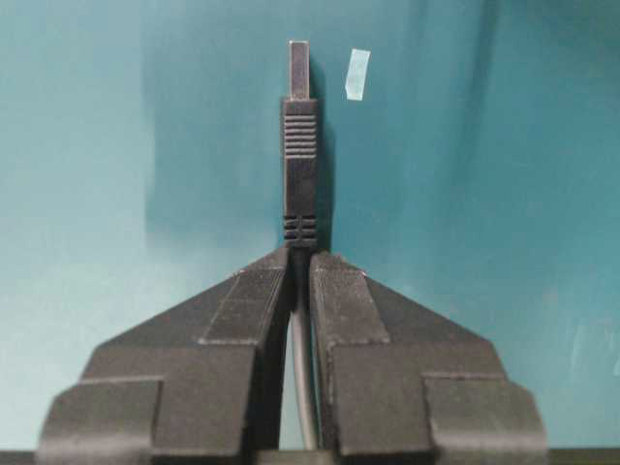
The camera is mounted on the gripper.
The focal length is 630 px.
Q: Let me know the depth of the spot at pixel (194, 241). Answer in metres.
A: about 0.164 metres
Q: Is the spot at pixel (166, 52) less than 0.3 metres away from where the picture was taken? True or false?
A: true
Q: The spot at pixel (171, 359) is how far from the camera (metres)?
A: about 0.084 metres
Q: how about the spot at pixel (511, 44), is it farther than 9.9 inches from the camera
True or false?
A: false
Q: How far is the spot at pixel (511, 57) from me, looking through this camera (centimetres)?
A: about 14.5 centimetres
